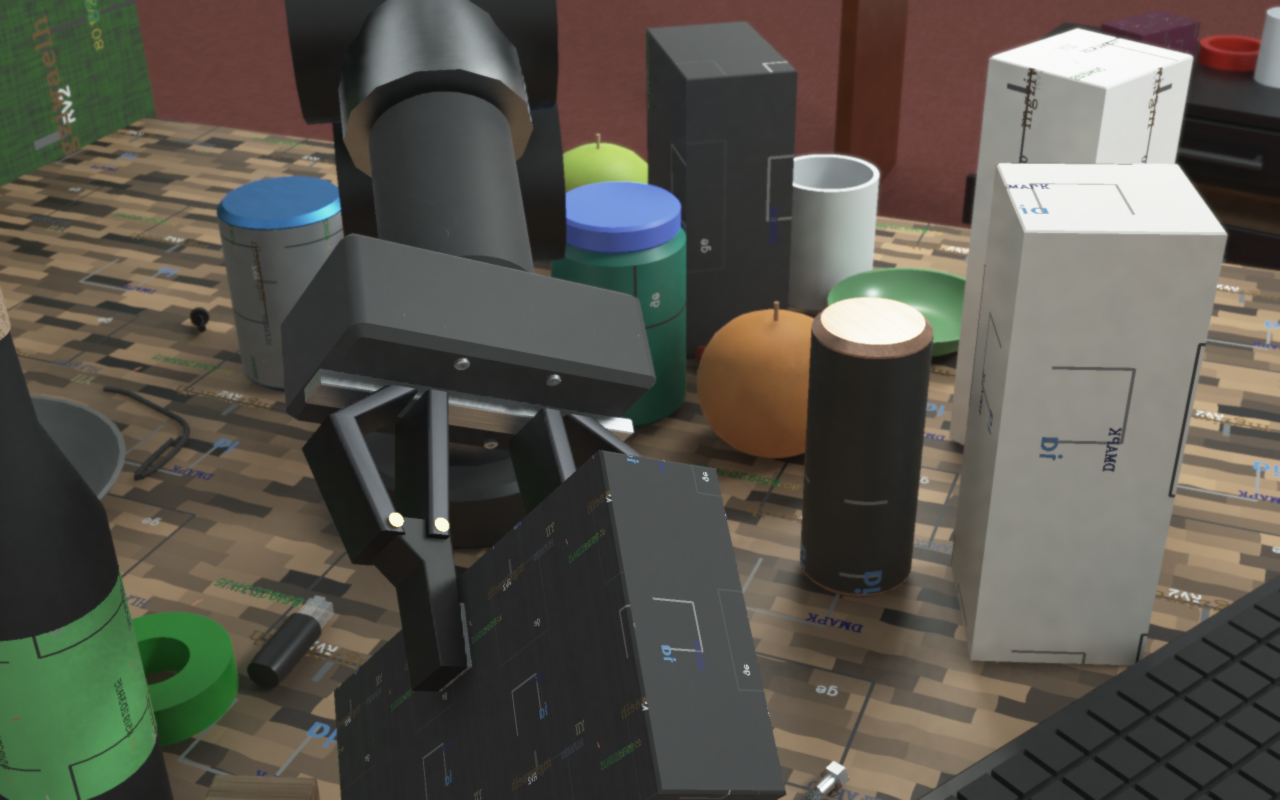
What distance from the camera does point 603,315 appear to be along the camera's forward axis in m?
0.50

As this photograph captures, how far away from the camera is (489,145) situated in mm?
519

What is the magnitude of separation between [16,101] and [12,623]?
0.80m

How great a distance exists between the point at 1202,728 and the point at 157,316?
68.2 cm

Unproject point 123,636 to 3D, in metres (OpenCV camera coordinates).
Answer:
(-0.183, 0.084, 0.518)

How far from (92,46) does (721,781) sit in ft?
3.52

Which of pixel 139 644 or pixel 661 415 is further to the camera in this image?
pixel 661 415

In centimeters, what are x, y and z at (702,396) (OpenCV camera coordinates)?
(3.3, -0.2, 77.6)

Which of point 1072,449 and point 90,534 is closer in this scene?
point 90,534

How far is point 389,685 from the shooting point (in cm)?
47.0

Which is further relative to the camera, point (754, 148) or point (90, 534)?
point (754, 148)

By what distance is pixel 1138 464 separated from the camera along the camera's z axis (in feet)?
1.93

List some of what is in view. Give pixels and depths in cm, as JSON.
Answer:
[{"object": "can", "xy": [864, 444], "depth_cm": 63.9}, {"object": "box", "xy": [724, 165], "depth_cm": 83.6}]

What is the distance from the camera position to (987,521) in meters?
0.61

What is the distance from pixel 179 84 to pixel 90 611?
3.48 metres

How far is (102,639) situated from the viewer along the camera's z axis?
0.51 metres

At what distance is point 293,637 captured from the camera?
2.115ft

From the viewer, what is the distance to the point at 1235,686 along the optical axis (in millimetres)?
603
